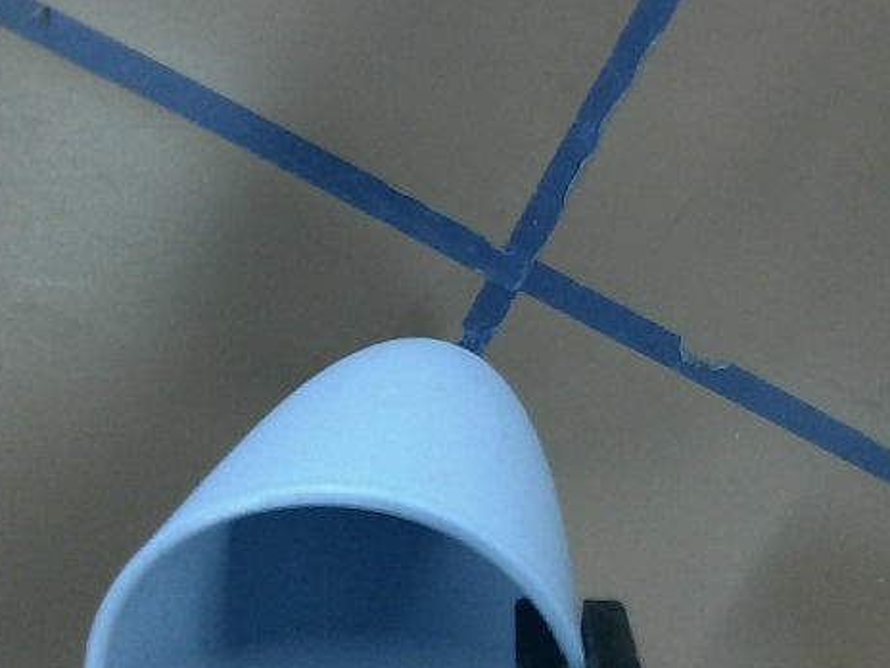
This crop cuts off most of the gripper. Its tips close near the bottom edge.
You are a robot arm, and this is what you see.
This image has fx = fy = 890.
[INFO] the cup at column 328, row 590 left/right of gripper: left
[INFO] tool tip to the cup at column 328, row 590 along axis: 4 cm
